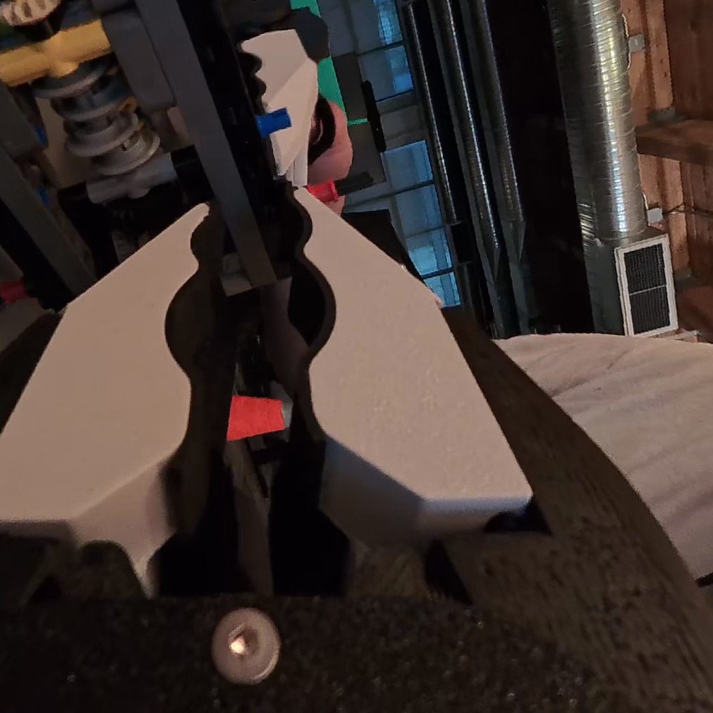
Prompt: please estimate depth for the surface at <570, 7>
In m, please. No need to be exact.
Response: about 3.33m

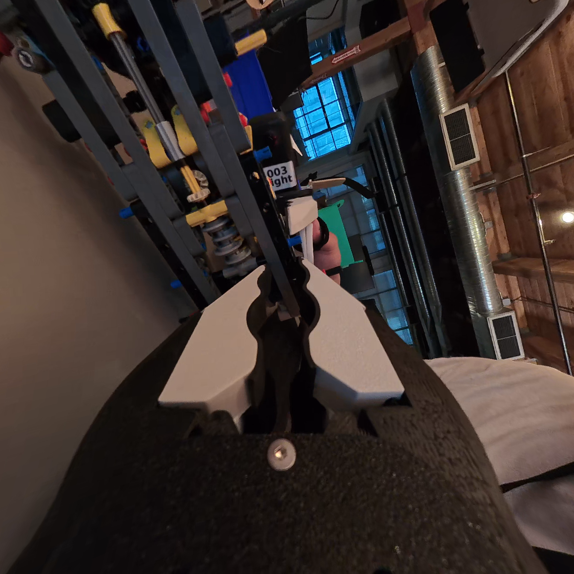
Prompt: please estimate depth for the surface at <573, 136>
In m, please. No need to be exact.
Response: about 2.39m

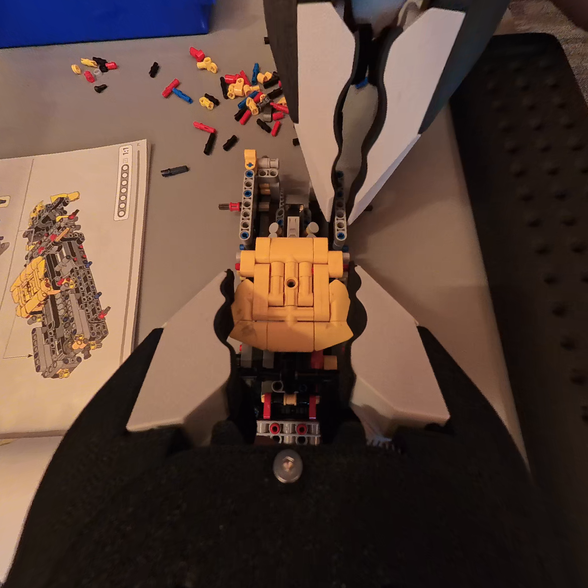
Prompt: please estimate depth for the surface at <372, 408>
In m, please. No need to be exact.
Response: about 0.07m

